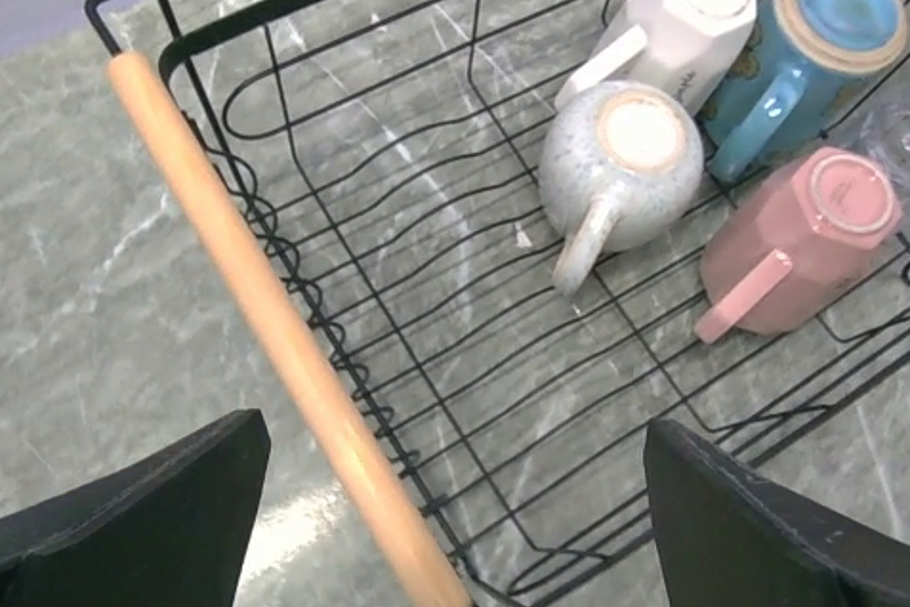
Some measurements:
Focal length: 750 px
(1) What's the distance between the gripper's fingertips and the blue mug at pixel (832, 18)? I need it in cm. Return JSON.
Solution: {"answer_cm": 40.1}
(2) The gripper tips — how far from the white mug at pixel (620, 174)? I need it in cm. Return JSON.
Solution: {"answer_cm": 29.9}
(3) From fingertips to the pink mug at pixel (806, 237), what's the distance? I need it in cm. Return JSON.
Solution: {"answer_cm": 31.6}
(4) Compute the depth of the rack at pixel (374, 146) in camera coordinates. I need it in cm. Return JSON.
Solution: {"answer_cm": 51.7}
(5) By how much, and which way, is the rack at pixel (374, 146) off to the side of the gripper? I need it in cm. Return JSON. Count right as positive.
Solution: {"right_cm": -7.4}
